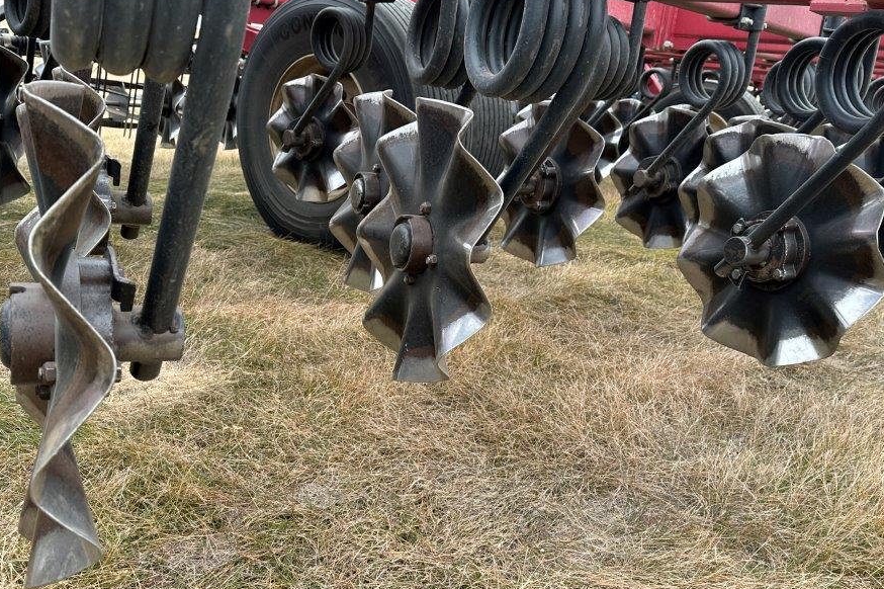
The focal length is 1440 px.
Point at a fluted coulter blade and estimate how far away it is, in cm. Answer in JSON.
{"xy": [430, 241], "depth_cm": 252.1}
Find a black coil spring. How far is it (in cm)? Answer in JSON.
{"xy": [543, 36], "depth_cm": 245.6}
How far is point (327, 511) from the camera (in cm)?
262.2
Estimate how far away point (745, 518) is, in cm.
274.5
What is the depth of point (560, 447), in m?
2.947
